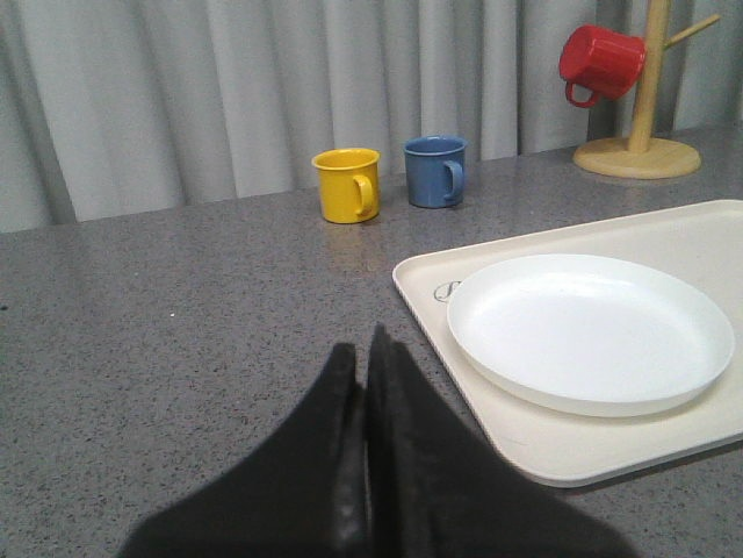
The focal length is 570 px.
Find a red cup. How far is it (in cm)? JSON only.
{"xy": [601, 61], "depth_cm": 65.2}
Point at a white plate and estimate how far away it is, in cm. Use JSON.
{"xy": [594, 336], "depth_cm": 40.5}
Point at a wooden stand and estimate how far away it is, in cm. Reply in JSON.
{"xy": [639, 156], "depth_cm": 73.4}
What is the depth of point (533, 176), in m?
0.74
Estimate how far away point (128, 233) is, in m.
0.68
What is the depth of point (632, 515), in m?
0.28
